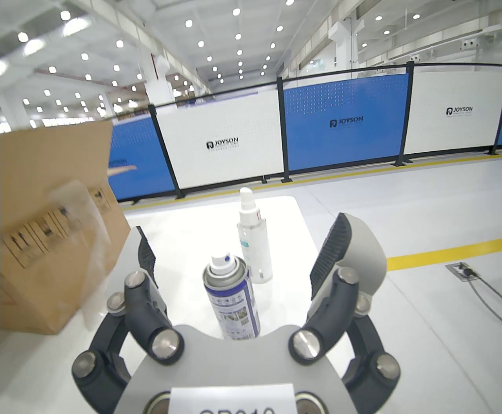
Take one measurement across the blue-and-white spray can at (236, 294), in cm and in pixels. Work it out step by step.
Actual span ≈ 4.1 cm
Endpoints: (209, 300), (253, 291)
Apparent span = √((253 - 209)² + (300 - 291)²) = 45 px
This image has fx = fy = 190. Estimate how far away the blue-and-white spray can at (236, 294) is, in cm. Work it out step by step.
Distance = focal length · actual span / apparent span = 190 · 4.1 / 45 = 17.3 cm
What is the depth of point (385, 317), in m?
0.771
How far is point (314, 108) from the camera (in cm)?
214.5
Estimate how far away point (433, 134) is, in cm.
215.8
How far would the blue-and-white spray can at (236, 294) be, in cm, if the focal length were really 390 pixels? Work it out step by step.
Distance = focal length · actual span / apparent span = 390 · 4.1 / 45 = 35.5 cm
